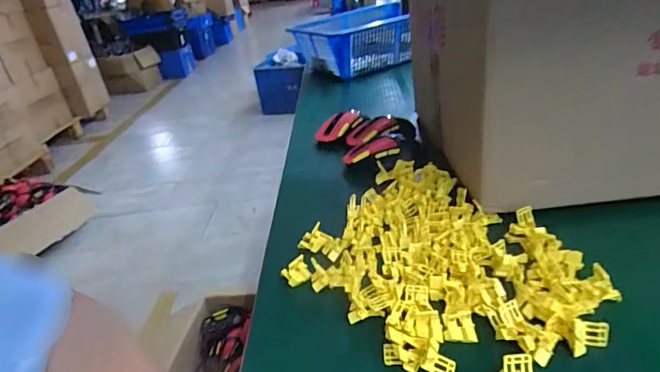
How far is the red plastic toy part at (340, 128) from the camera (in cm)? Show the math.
Edge pixels: (318, 142), (356, 110)
Actual span ~ 8.2 cm
Span in pixels = sqrt((356 - 318)**2 + (142 - 110)**2) = 50 px
Focal length ~ 430 px
Distance = focal length * actual span / span in pixels = 430 * 8.2 / 50 = 70.5 cm
